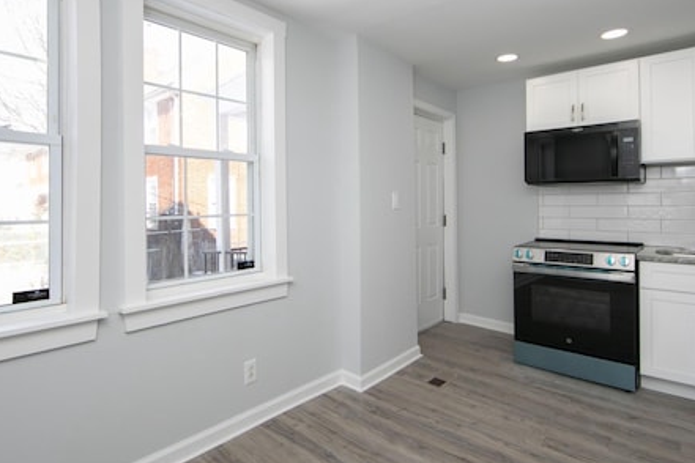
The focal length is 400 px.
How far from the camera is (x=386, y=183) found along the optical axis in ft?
10.3

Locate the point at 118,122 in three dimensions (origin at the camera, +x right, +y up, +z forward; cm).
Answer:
(-107, 51, 176)

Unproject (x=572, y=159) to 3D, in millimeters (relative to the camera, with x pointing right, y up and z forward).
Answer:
(1845, 609, 3439)

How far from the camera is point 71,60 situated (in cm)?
160

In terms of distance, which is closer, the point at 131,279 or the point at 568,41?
the point at 131,279

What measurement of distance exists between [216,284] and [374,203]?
1.29 metres

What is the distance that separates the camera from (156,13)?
197cm

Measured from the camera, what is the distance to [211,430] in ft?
7.30

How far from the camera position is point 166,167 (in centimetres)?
208

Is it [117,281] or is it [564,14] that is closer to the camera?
[117,281]

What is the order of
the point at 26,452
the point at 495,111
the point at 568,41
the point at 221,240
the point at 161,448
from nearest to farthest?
the point at 26,452 → the point at 161,448 → the point at 221,240 → the point at 568,41 → the point at 495,111

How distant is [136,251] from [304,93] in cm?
149

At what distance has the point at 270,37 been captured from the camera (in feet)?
7.88

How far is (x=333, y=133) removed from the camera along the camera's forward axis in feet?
9.48

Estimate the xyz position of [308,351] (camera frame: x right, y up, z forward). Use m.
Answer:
(-0.28, -0.81, 2.80)

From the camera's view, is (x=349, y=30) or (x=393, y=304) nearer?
(x=349, y=30)

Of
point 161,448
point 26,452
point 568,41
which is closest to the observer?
point 26,452

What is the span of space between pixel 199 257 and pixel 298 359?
0.99m

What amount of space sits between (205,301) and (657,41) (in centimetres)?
369

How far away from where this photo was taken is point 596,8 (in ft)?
8.23

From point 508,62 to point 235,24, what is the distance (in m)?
2.39

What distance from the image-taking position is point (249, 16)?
2238mm

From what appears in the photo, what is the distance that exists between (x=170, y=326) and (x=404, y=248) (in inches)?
75.7
